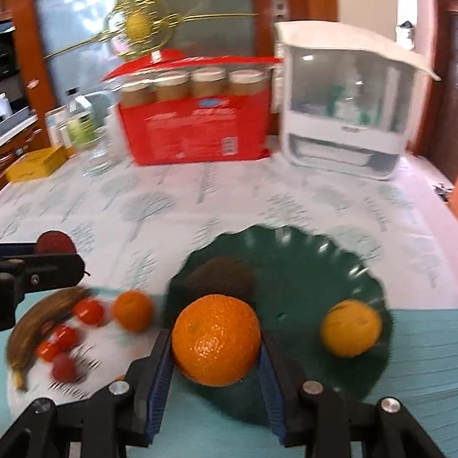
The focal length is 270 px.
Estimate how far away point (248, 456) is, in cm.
18.5
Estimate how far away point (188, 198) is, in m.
0.433
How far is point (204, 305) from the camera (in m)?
0.106
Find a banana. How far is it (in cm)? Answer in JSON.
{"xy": [39, 320], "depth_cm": 25.7}
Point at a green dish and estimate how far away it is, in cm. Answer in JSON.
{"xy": [306, 263], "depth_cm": 30.9}
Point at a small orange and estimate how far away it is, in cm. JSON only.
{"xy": [134, 310], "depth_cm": 25.6}
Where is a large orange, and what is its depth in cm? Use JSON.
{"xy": [216, 340], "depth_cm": 9.6}
